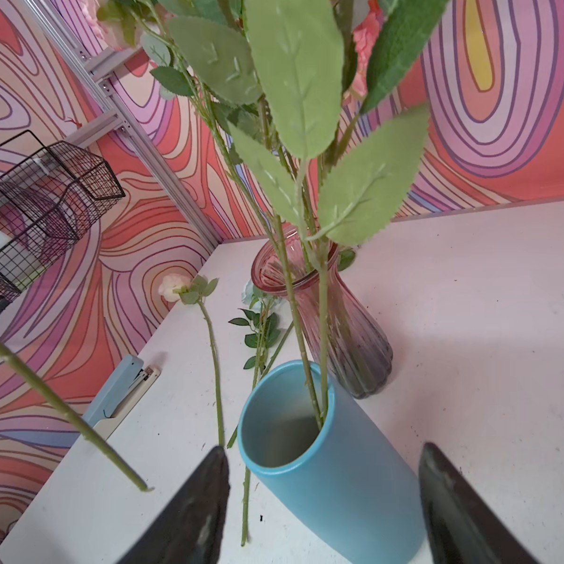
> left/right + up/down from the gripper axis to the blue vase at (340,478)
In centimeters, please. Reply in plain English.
To line the gripper up with the blue vase at (340,478) in its own frame, it should move 1.2 centimeters right and 10.3 centimeters down.
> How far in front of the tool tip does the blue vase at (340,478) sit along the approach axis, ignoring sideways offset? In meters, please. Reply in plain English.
For the fingertips to be even with the blue vase at (340,478), the arm must advance 0.062 meters.
